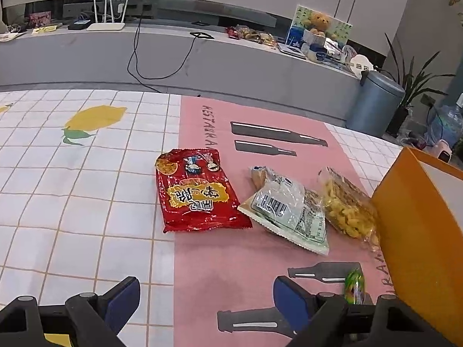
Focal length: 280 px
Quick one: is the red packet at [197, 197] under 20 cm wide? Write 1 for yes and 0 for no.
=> 1
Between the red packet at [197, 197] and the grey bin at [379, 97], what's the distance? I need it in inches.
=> 57.1 in
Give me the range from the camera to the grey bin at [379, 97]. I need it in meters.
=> 1.216 m
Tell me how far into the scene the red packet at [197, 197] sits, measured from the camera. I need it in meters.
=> 0.275 m
